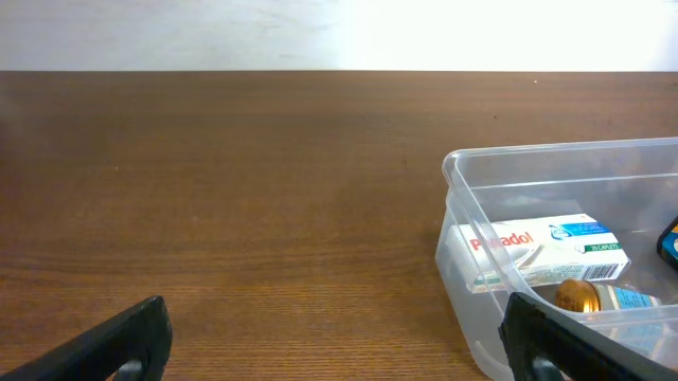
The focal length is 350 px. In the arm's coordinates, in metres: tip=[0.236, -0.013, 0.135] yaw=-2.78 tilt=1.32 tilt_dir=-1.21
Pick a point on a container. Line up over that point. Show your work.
Container: pixel (608, 180)
Going straight down, the gripper lands: below the image
Gap right in the image ≈ 0.218 m
Gap up in the image ≈ 0.164 m
Image right, in the arm's axes = (cos(yaw), sin(yaw)) = (cos(-2.78), sin(-2.78)) = (-0.935, -0.354)
Image up, in the arm's axes = (-sin(yaw), cos(yaw)) = (0.354, -0.935)
Move = gap right × image right + gap up × image up = 0.218 × (-0.935, -0.354) + 0.164 × (0.354, -0.935) = (-0.146, -0.231) m
New position = tip + move = (0.236, -0.013) + (-0.146, -0.231) = (0.090, -0.244) m
Distance to move = √((-0.146)² + (-0.231)²) = 0.273 m
Lined up already (within 0.02 m)? 0.273 ≥ 0.02, so no
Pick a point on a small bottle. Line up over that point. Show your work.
Small bottle: pixel (583, 296)
Going straight down, the gripper lands: below the image
Gap right in the image ≈ 0.161 m
Gap up in the image ≈ 0.074 m
Image right, in the arm's axes = (cos(yaw), sin(yaw)) = (cos(-2.78), sin(-2.78)) = (-0.935, -0.354)
Image up, in the arm's axes = (-sin(yaw), cos(yaw)) = (0.354, -0.935)
Move = gap right × image right + gap up × image up = 0.161 × (-0.935, -0.354) + 0.074 × (0.354, -0.935) = (-0.124, -0.126) m
New position = tip + move = (0.236, -0.013) + (-0.124, -0.126) = (0.112, -0.139) m
Distance to move = √((-0.124)² + (-0.126)²) = 0.177 m
Lined up already (within 0.02 m)? 0.177 ≥ 0.02, so no
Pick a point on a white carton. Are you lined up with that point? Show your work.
White carton: pixel (564, 248)
Going straight down, the gripper lands: below the image
Gap right in the image ≈ 0.171 m
Gap up in the image ≈ 0.117 m
Image right, in the arm's axes = (cos(yaw), sin(yaw)) = (cos(-2.78), sin(-2.78)) = (-0.935, -0.354)
Image up, in the arm's axes = (-sin(yaw), cos(yaw)) = (0.354, -0.935)
Move = gap right × image right + gap up × image up = 0.171 × (-0.935, -0.354) + 0.117 × (0.354, -0.935) = (-0.118, -0.170) m
New position = tip + move = (0.236, -0.013) + (-0.118, -0.170) = (0.118, -0.183) m
Distance to move = √((-0.118)² + (-0.170)²) = 0.207 m
Lined up (within 0.02 m)? 0.207 ≥ 0.02, so no
